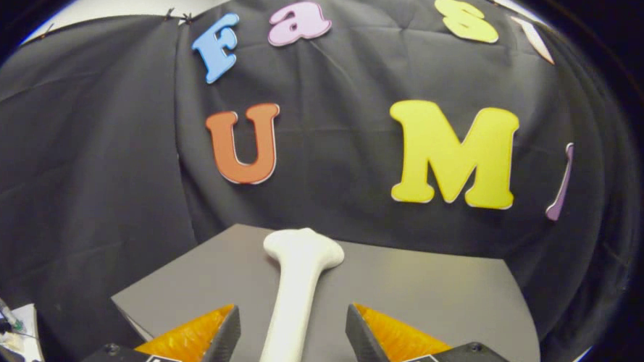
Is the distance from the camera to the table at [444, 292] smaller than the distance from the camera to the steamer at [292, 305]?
nope

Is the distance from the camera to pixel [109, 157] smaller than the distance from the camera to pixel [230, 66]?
yep

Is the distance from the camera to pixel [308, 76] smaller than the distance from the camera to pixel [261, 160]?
yep

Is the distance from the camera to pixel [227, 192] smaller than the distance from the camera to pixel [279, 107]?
nope

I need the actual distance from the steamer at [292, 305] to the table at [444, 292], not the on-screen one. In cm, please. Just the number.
20.7

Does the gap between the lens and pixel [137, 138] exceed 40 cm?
yep

